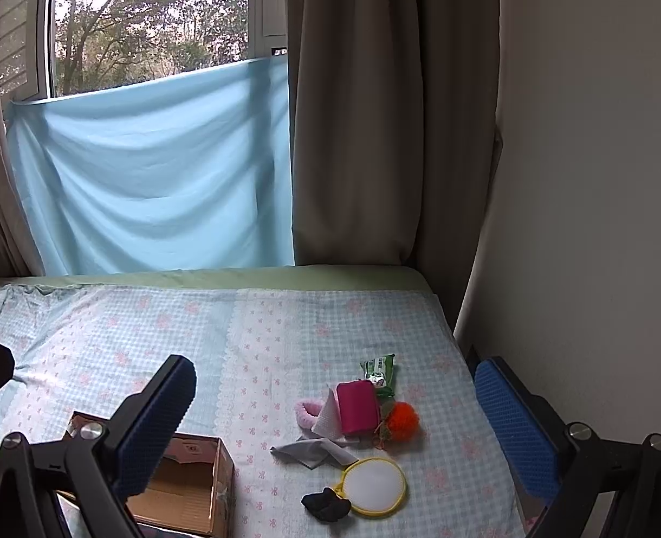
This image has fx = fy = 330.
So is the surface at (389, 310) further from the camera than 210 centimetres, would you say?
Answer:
no
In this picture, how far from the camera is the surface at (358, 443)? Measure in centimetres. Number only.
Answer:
55.3
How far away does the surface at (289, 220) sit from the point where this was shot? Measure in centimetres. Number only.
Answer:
118.2
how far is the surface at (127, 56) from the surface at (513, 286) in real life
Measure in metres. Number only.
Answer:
1.416
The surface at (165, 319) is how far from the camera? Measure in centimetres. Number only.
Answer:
81.7
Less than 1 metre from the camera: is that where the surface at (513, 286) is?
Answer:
yes
